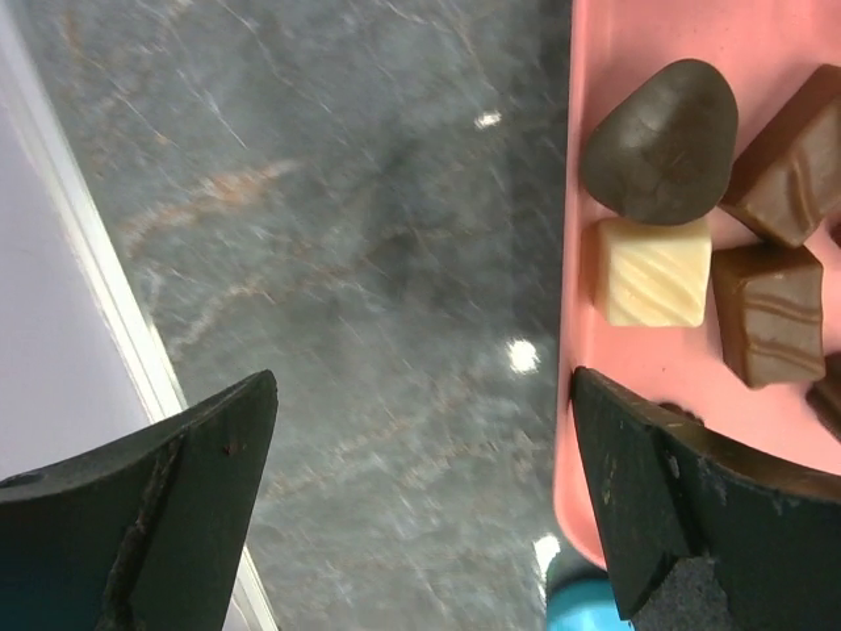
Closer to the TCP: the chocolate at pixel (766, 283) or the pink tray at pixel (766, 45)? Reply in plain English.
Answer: My pick is the chocolate.
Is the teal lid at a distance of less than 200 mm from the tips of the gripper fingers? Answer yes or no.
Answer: yes
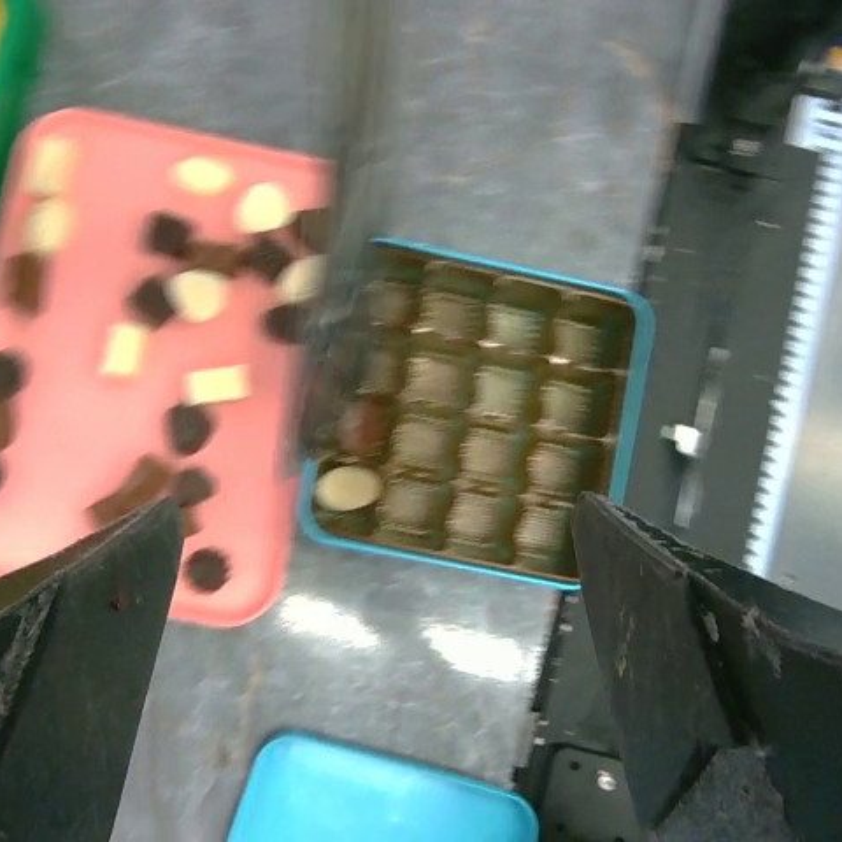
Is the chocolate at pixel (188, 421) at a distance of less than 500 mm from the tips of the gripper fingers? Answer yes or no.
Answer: yes
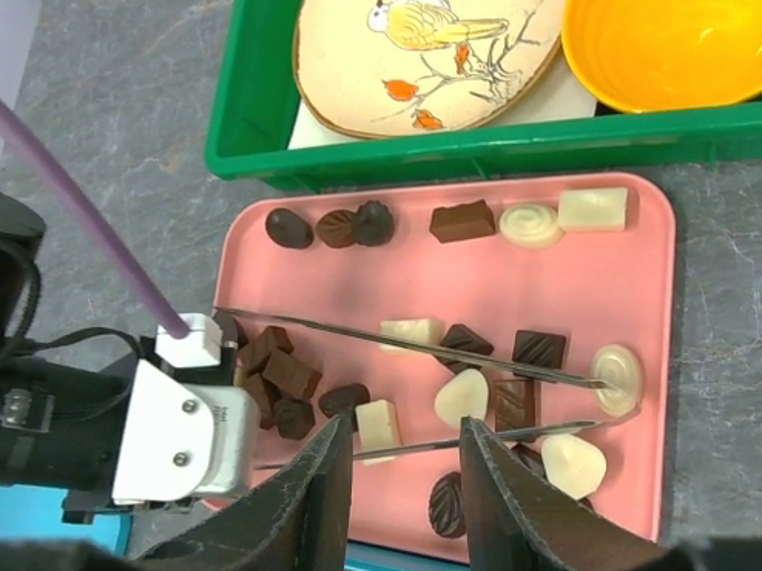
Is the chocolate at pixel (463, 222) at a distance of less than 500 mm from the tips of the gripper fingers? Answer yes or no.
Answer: yes
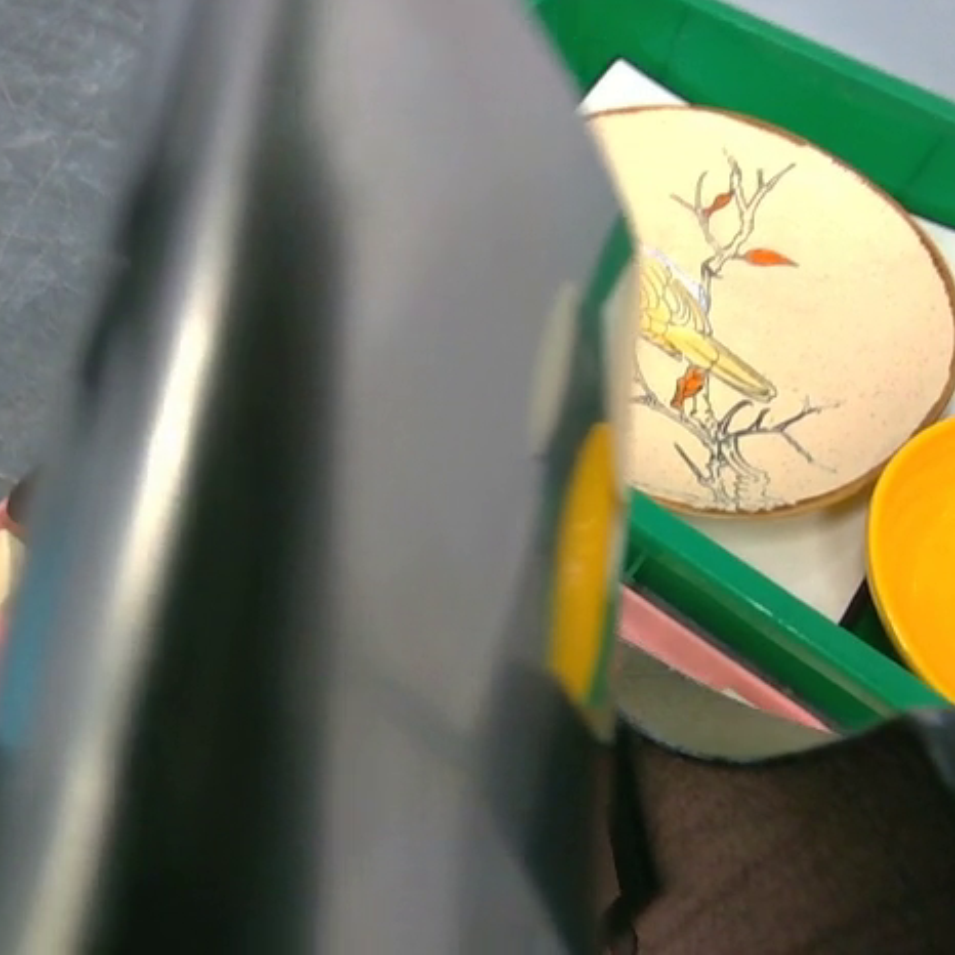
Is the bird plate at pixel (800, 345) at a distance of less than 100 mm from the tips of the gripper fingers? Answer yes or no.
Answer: no
